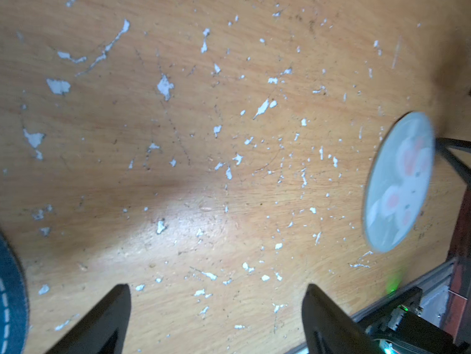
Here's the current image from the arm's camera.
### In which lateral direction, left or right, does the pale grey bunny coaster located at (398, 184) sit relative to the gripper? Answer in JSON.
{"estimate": "right"}

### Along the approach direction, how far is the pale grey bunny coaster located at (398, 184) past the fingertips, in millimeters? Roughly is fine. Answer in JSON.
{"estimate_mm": 180}

